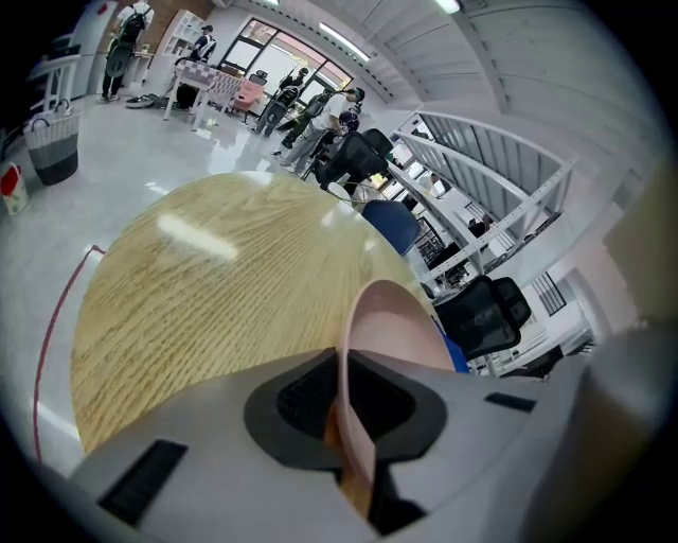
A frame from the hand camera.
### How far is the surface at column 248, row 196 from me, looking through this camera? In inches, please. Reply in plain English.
The surface at column 248, row 196 is at a depth of 6.4 inches.

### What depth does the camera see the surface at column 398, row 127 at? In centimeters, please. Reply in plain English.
Measured from the camera, the surface at column 398, row 127 is 164.5 centimeters away.

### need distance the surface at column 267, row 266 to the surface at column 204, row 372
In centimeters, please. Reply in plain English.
The 3D distance between the surface at column 267, row 266 and the surface at column 204, row 372 comes to 9.2 centimeters.

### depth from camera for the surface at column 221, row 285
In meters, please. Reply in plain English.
The estimated depth of the surface at column 221, row 285 from the camera is 0.097 meters.

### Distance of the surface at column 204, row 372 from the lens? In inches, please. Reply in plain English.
In camera coordinates, the surface at column 204, row 372 has a depth of 2.5 inches.

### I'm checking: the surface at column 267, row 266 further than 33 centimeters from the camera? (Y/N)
N

